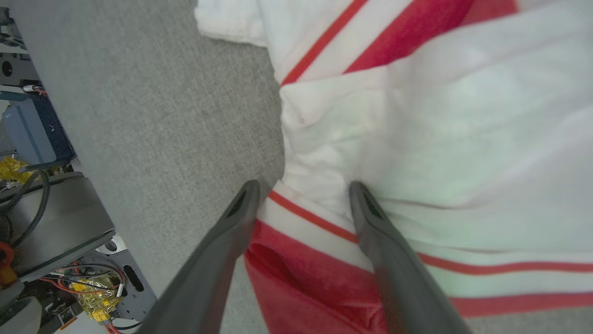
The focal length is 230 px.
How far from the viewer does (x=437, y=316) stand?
0.054 metres

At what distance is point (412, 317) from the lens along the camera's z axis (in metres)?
0.056

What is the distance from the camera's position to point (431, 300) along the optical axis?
57 millimetres

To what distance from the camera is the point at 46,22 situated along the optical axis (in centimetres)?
11.0
